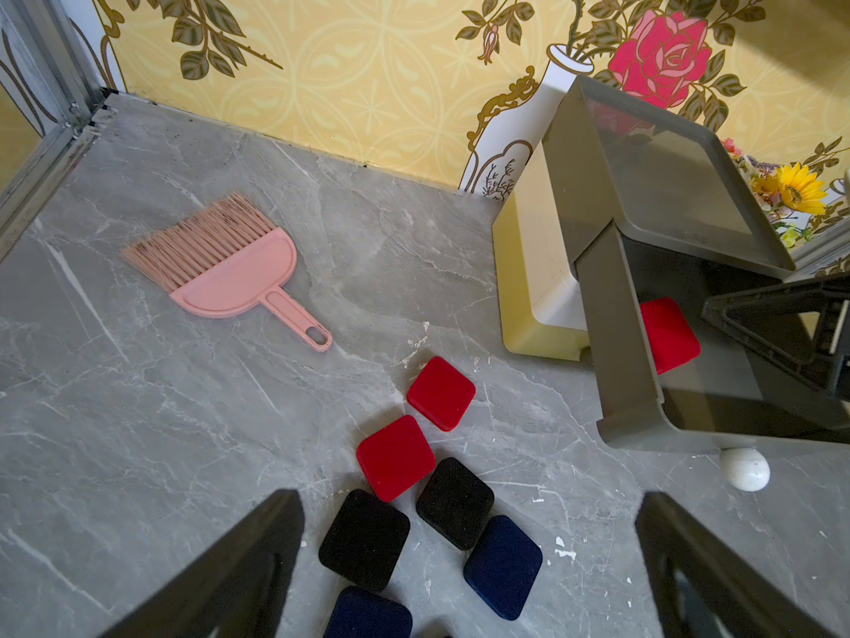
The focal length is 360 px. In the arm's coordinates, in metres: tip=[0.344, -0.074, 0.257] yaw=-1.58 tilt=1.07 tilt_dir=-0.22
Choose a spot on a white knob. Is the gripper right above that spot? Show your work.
White knob: at (746, 469)
Where the gripper would land: (361, 537)
Error right in the image ≈ 0.235 m
Error up in the image ≈ 0.035 m
Image right, in the arm's axes = (cos(yaw), sin(yaw)) = (cos(-1.58), sin(-1.58)) = (-0.009, -1.000)
Image up, in the arm's axes = (-sin(yaw), cos(yaw)) = (1.000, -0.009)
Move = error right × image right + error up × image up = 0.235 × (-0.009, -1.000) + 0.035 × (1.000, -0.009) = (0.033, -0.235) m
Target = tip + move = (0.344, -0.074) + (0.033, -0.235) = (0.377, -0.309) m
Length of the move = √(0.033² + (-0.235)²) = 0.237 m
Lined up (within 0.02 m)? 0.237 ≥ 0.02, so no
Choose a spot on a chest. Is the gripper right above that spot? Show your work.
Chest: at (536, 264)
Where the gripper would land: (361, 537)
Error right in the image ≈ 0.141 m
Error up in the image ≈ 0.234 m
Image right, in the arm's axes = (cos(yaw), sin(yaw)) = (cos(-1.58), sin(-1.58)) = (-0.009, -1.000)
Image up, in the arm's axes = (-sin(yaw), cos(yaw)) = (1.000, -0.009)
Move = error right × image right + error up × image up = 0.141 × (-0.009, -1.000) + 0.234 × (1.000, -0.009) = (0.233, -0.143) m
Target = tip + move = (0.344, -0.074) + (0.233, -0.143) = (0.577, -0.217) m
Length of the move = √(0.233² + (-0.143)²) = 0.273 m
Lined up (within 0.02 m)? 0.273 ≥ 0.02, so no
